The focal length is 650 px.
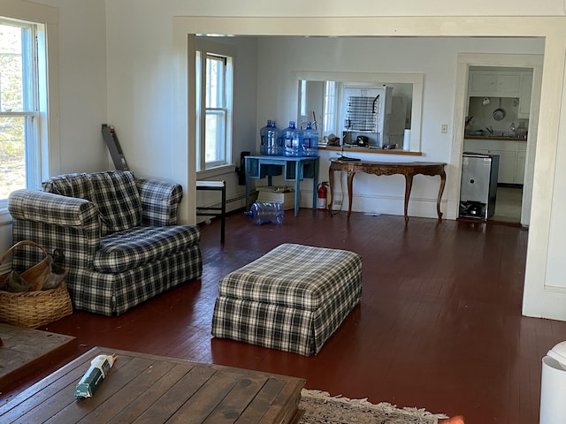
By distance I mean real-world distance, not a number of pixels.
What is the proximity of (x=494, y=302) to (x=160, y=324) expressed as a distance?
2446 mm

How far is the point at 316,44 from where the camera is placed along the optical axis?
8.58 metres

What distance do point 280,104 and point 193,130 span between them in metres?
3.61

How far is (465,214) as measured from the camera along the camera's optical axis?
8.39m

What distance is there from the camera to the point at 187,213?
17.5 feet

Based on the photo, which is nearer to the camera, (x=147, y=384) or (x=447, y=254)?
(x=147, y=384)

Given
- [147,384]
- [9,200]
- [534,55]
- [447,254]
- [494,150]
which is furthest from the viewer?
[494,150]

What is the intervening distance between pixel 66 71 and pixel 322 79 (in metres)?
4.27

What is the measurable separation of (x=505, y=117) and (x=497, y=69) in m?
1.07

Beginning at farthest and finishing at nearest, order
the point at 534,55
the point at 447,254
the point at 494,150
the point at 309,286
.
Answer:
the point at 494,150, the point at 534,55, the point at 447,254, the point at 309,286

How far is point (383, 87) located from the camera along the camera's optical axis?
8641 millimetres

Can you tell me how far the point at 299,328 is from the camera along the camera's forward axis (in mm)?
3678

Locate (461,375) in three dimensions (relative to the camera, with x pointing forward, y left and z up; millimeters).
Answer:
(3486, -957, -881)

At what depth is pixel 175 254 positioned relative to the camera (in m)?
4.79

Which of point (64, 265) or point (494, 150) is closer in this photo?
point (64, 265)

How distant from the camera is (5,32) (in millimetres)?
4504

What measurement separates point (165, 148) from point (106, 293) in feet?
5.37

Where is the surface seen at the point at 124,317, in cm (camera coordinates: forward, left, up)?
(422, 103, -69)

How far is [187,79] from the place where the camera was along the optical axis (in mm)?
5250

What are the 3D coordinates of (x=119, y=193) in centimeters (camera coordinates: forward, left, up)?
(498, 125, 15)

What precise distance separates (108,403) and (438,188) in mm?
6662

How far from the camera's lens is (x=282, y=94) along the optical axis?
8.80 metres

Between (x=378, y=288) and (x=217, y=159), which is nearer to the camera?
(x=378, y=288)
